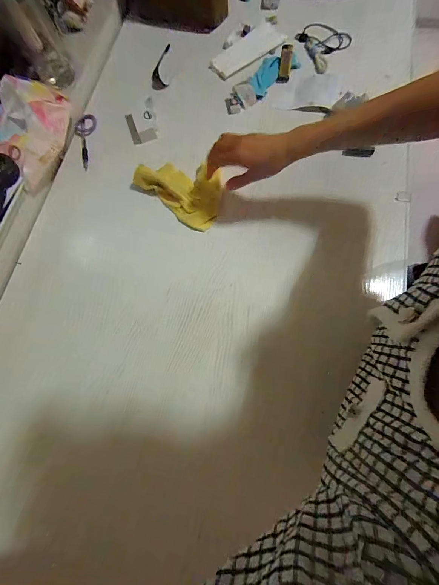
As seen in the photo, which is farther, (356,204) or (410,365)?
(356,204)

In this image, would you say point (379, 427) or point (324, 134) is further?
point (324, 134)

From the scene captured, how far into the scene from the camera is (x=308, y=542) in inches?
6.85

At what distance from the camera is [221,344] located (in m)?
0.443

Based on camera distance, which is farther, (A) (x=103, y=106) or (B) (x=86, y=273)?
(A) (x=103, y=106)

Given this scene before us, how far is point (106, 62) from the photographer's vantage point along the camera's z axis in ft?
2.097

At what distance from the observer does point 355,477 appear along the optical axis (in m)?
0.186

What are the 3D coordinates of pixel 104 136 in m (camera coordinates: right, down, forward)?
(-0.271, -0.369, 0.602)

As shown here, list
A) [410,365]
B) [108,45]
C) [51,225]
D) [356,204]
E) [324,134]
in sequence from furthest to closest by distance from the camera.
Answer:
[108,45], [51,225], [356,204], [324,134], [410,365]

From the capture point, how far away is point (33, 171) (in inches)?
19.21

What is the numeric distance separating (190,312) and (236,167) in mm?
250

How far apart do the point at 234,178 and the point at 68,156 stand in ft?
1.380

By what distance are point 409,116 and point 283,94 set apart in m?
0.333

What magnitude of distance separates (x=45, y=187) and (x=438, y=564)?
2.283ft

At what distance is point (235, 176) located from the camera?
0.406 metres

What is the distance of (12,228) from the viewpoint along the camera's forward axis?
18.83 inches

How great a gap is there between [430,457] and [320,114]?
616 millimetres

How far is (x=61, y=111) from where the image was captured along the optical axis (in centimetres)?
52.5

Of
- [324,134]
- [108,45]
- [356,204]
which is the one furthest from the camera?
[108,45]

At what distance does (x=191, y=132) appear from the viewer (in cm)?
66.3

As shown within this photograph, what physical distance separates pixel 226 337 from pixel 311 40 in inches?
27.11

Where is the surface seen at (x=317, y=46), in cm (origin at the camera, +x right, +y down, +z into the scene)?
(22.1, -55.4, 57.3)

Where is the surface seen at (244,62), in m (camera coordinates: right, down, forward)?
(0.057, -0.533, 0.589)
